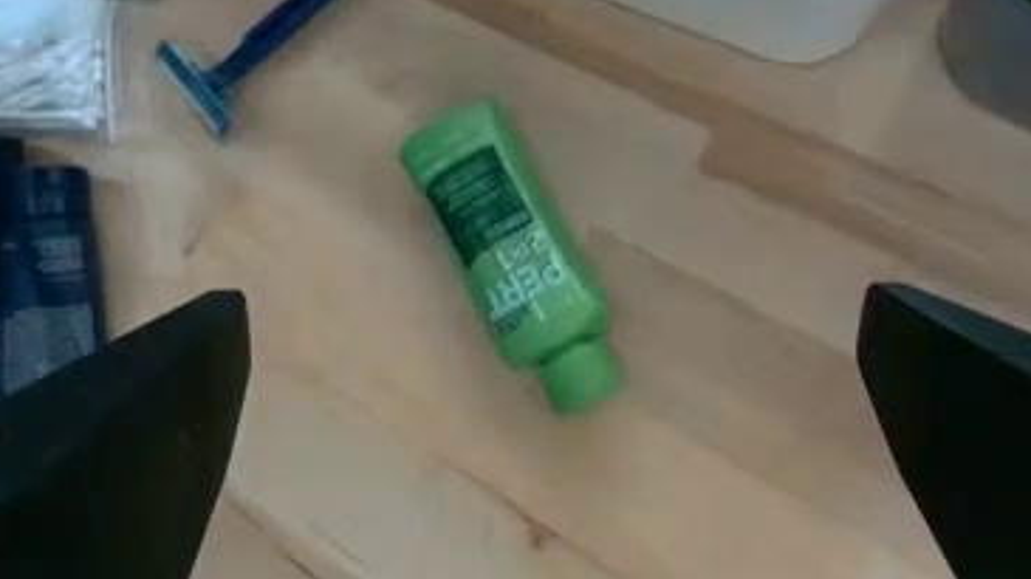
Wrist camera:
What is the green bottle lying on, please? A wooden surface
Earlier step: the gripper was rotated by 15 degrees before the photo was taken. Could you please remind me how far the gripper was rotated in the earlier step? The gripper was rotated by 15 degrees.
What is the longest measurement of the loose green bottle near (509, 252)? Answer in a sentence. At its longest, the loose green bottle near (509, 252) measures roughly 10 centimetres.
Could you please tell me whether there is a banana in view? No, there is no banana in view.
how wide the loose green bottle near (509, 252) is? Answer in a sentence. The true width of the loose green bottle near (509, 252) is 3 centimetres.
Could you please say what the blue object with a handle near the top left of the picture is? A disposable razor
